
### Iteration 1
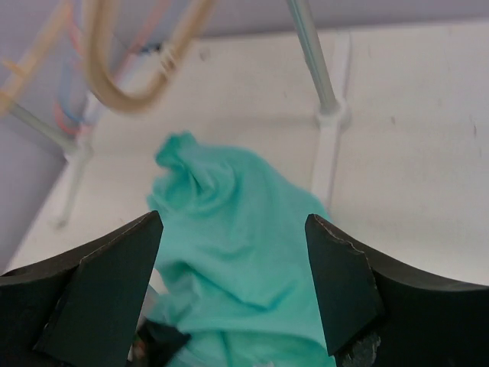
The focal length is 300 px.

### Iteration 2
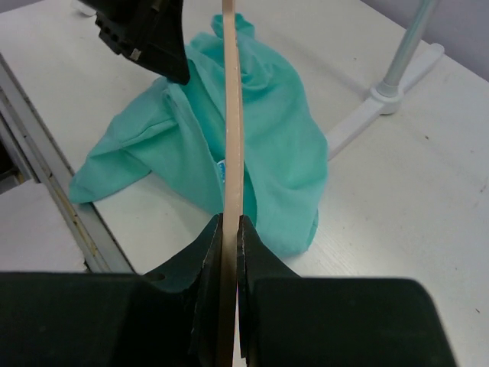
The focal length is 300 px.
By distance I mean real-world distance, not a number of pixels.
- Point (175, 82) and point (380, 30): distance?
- Just about 0.514 m.
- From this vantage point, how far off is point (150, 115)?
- Estimated at 0.352 m.
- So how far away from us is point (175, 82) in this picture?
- Close to 0.334 m.
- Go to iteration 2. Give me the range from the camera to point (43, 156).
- Approximately 0.443 m.
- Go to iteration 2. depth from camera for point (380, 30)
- Depth: 0.626 m.
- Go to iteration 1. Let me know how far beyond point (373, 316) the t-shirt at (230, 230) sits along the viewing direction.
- Something like 0.388 m.
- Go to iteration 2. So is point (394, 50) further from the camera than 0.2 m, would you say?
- yes
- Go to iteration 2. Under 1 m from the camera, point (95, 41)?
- yes
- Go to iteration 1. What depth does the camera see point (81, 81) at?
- 0.772 m, roughly.
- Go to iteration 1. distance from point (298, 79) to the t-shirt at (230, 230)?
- It comes to 0.338 m.
